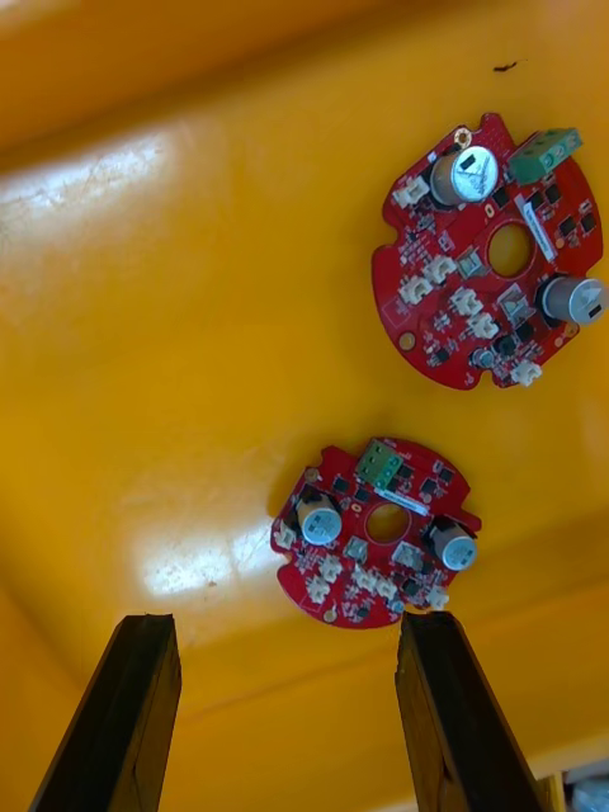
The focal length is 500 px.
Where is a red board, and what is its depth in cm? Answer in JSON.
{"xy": [421, 232], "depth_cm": 16.8}
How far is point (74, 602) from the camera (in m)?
0.227
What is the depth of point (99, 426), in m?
0.196
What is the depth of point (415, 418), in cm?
20.8
